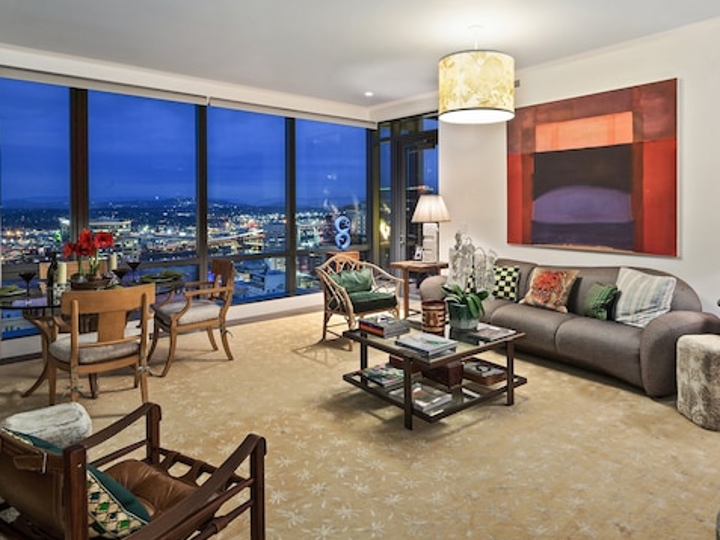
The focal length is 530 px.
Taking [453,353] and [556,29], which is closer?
[453,353]

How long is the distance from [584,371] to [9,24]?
5.28m

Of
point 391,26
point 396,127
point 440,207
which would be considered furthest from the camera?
point 396,127

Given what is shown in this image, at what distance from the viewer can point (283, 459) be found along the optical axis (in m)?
2.88

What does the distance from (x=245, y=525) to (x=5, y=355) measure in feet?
12.8

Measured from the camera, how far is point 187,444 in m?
3.12

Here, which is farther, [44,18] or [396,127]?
[396,127]

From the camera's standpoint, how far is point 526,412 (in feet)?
11.1

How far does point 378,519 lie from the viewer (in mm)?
2270

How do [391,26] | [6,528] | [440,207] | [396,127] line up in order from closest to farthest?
1. [6,528]
2. [391,26]
3. [440,207]
4. [396,127]

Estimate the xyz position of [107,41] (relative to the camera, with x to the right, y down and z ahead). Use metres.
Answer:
(-2.11, -1.92, 4.77)

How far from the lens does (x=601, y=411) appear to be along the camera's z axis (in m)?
3.36

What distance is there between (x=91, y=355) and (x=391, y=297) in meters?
2.78

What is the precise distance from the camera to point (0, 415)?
367cm

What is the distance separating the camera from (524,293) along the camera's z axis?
16.8 feet

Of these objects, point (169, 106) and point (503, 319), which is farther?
point (169, 106)

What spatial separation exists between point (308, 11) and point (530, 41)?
1885 millimetres

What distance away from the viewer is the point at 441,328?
3.72 metres

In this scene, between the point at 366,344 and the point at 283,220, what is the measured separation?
380 cm

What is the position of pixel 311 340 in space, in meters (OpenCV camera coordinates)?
(-0.48, 0.72, 5.47)

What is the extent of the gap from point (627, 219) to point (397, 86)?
3.03 metres

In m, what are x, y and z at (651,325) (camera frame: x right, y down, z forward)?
(2.07, 0.39, 3.59)

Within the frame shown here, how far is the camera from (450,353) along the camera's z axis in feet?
10.7
